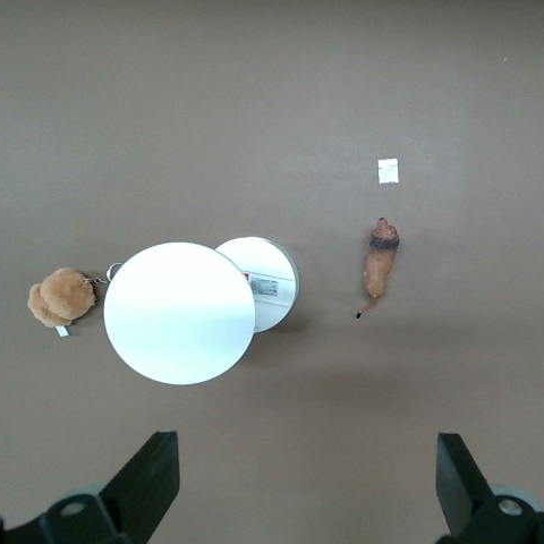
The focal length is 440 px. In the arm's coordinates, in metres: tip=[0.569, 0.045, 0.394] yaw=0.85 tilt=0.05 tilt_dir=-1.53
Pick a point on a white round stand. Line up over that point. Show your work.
White round stand: pixel (263, 261)
Where the gripper would land: (340, 286)
Error right in the image ≈ -0.091 m
Error up in the image ≈ 0.037 m
Image right, in the arm's axes = (cos(yaw), sin(yaw)) = (cos(0.85), sin(0.85)) = (0.660, 0.751)
Image up, in the arm's axes = (-sin(yaw), cos(yaw)) = (-0.751, 0.660)
Move = error right * image right + error up * image up = -0.091 * (0.660, 0.751) + 0.037 * (-0.751, 0.660) = (-0.088, -0.044) m
Goal = tip + move = (0.569, 0.045) + (-0.088, -0.044) = (0.481, 0.001) m
Length of the move = sqrt((-0.088)^2 + (-0.044)^2) = 0.098 m
Already lined up (within 0.02 m)? 0.098 >= 0.02, so no
